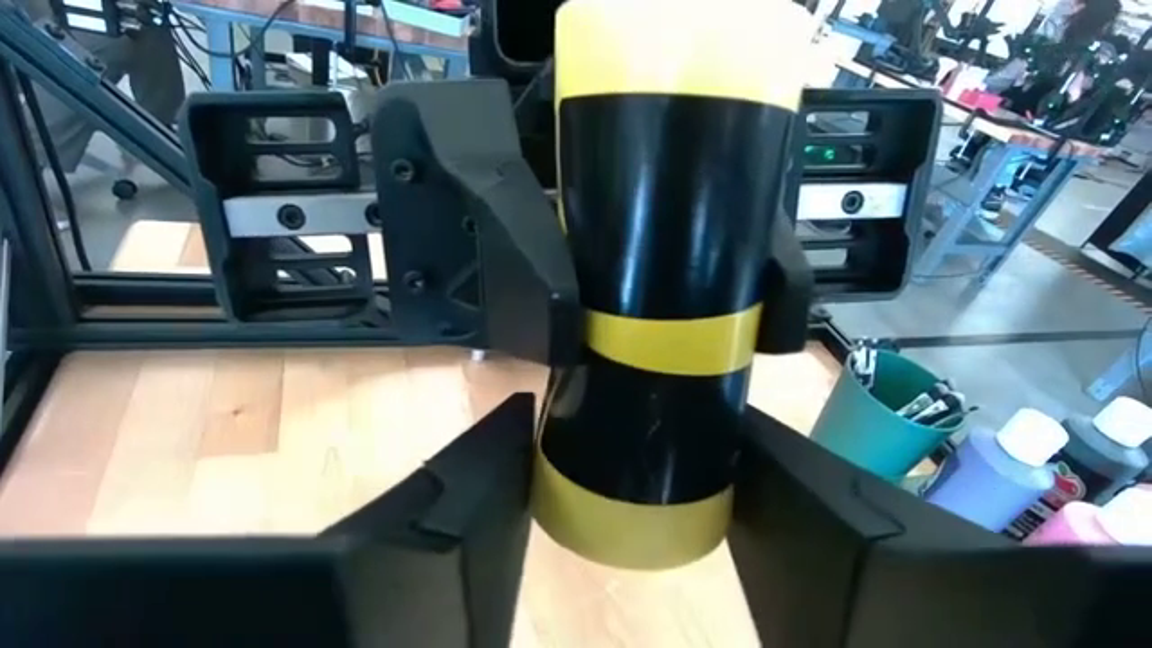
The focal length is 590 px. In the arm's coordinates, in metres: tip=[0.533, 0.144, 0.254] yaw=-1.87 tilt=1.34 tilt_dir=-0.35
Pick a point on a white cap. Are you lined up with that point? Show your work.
White cap: pixel (1030, 438)
Going straight down, the gripper lands at: (629, 420)
Error right in the image: about 0.288 m
Error up in the image: about 0.164 m (measured parallel to the ground, though from here the point appears below the landing spot)
Image right, in the arm's axes = (cos(yaw), sin(yaw)) = (cos(-1.87), sin(-1.87)) = (-0.295, -0.956)
Image up, in the arm's axes = (-sin(yaw), cos(yaw)) = (0.956, -0.295)
Move = error right * image right + error up * image up = 0.288 * (-0.295, -0.956) + 0.164 * (0.956, -0.295) = (0.072, -0.324) m
Goal = tip + move = (0.533, 0.144) + (0.072, -0.324) = (0.605, -0.180) m
Length of the move = sqrt(0.072^2 + (-0.324)^2) = 0.332 m
Lined up (within 0.02 m)? 0.332 >= 0.02, so no
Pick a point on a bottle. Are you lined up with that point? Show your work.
Bottle: pixel (994, 477)
Going straight down, the gripper lands at: (629, 420)
Error right in the image: about 0.277 m
Error up in the image: about 0.154 m (measured parallel to the ground, though from here the point appears below the landing spot)
Image right, in the arm's axes = (cos(yaw), sin(yaw)) = (cos(-1.87), sin(-1.87)) = (-0.295, -0.956)
Image up, in the arm's axes = (-sin(yaw), cos(yaw)) = (0.956, -0.295)
Move = error right * image right + error up * image up = 0.277 * (-0.295, -0.956) + 0.154 * (0.956, -0.295) = (0.066, -0.310) m
Goal = tip + move = (0.533, 0.144) + (0.066, -0.310) = (0.599, -0.166) m
Length of the move = sqrt(0.066^2 + (-0.310)^2) = 0.317 m
Lined up (within 0.02 m)? 0.317 >= 0.02, so no
